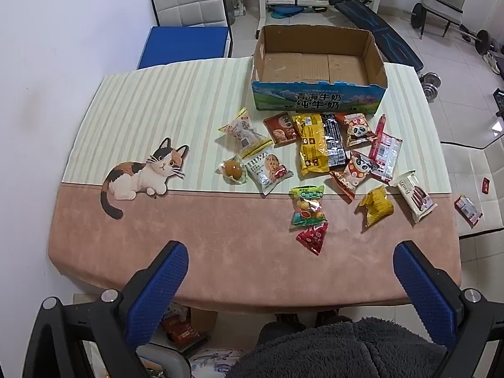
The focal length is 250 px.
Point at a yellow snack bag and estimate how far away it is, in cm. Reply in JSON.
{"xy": [313, 154], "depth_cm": 50.1}
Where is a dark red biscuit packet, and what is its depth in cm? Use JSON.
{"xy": [311, 237], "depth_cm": 43.6}
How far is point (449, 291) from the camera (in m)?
0.071
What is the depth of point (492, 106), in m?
1.520
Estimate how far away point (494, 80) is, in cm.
166.3
